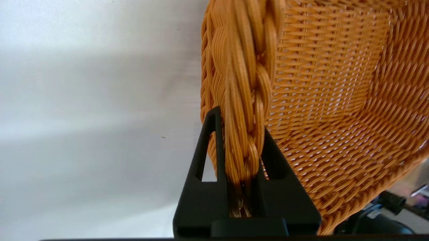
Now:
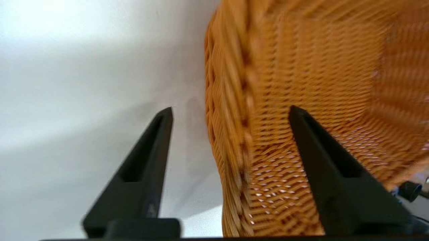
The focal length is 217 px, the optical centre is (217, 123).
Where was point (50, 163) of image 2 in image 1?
[74, 144]
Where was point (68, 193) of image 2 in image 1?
[86, 172]
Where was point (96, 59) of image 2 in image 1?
[120, 56]
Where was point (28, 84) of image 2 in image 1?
[64, 74]
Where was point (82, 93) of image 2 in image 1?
[107, 84]
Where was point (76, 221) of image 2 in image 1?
[91, 199]
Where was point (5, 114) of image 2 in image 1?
[43, 98]
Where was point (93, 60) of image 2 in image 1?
[117, 56]
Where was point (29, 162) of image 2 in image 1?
[57, 141]
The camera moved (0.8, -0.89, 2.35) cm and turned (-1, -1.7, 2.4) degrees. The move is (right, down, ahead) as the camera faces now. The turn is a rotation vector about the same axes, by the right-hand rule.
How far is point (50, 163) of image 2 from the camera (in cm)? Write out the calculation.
Match in image 1: (74, 144)
Lens distortion: small
With the camera's turn undone = (74, 144) rotated by (1, 1.7, -2.4) degrees = (84, 146)
Disparity in x = 84 - 50 = 34 px
Pixels from centre = 84 - 217 = -133 px
Depth = (focal length × move right - pixels from centre × move ahead) / disparity = (217 × 0.8 - (-133) × 2.35) / 34 = (173.6 - (-312.55)) / 34 = 486.15 / 34 = 14.3 cm
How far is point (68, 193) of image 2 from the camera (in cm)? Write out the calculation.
Match in image 1: (86, 172)
Lens distortion: small
With the camera's turn undone = (86, 172) rotated by (1, 1.7, -2.4) degrees = (97, 172)
Disparity in x = 97 - 68 = 29 px
Pixels from centre = 97 - 217 = -120 px
Depth = (focal length × move right - pixels from centre × move ahead) / disparity = (217 × 0.8 - (-120) × 2.35) / 29 = (173.6 - (-282)) / 29 = 455.6 / 29 = 15.7 cm
